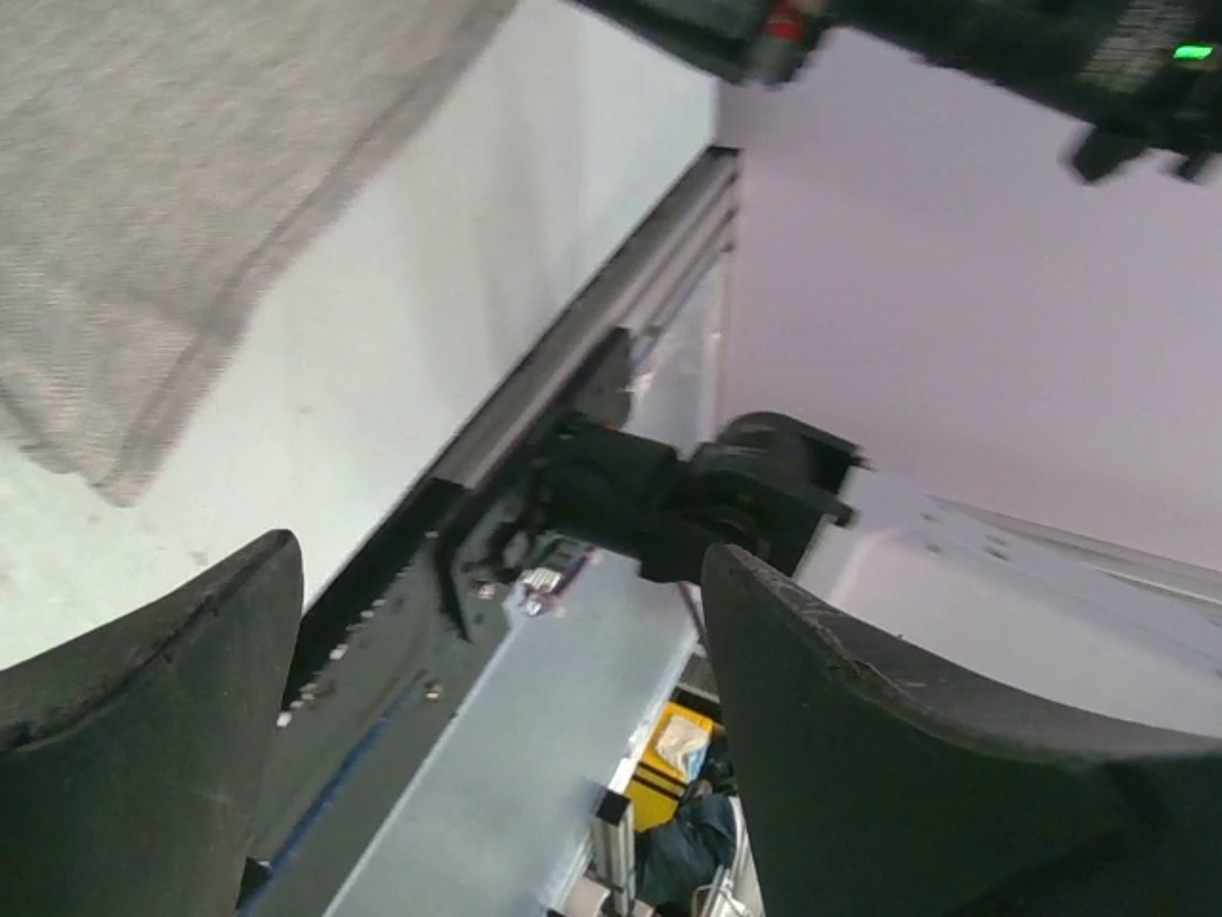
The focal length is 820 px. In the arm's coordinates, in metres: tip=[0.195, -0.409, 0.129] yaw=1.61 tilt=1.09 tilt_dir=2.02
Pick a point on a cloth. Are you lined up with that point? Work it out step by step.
Cloth: pixel (42, 172)
Where the gripper would land, going straight down: (77, 416)
Offset right in the image ~ 0.007 m, after correcting for the viewing angle (in raw pixels, the point is left of the landing spot)
Offset up in the image ~ 0.057 m
Image right, in the arm's axes = (cos(yaw), sin(yaw)) = (cos(1.61), sin(1.61)) = (-0.039, 0.999)
Image up, in the arm's axes = (-sin(yaw), cos(yaw)) = (-0.999, -0.039)
Move = offset right * image right + offset up * image up = 0.007 * (-0.039, 0.999) + 0.057 * (-0.999, -0.039) = (-0.057, 0.005) m
Target = tip + move = (0.195, -0.409) + (-0.057, 0.005) = (0.138, -0.404) m
Distance to move = sqrt((-0.057)**2 + 0.005**2) = 0.057 m
Lined up (within 0.02 m)? 0.057 >= 0.02, so no
